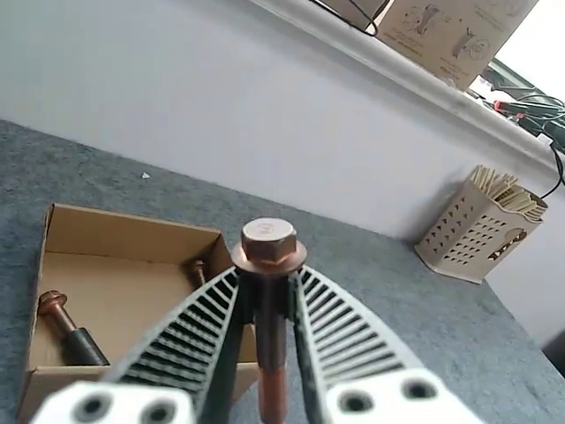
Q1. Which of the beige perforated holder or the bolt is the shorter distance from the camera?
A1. bolt

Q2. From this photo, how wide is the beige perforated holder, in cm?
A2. 13.7

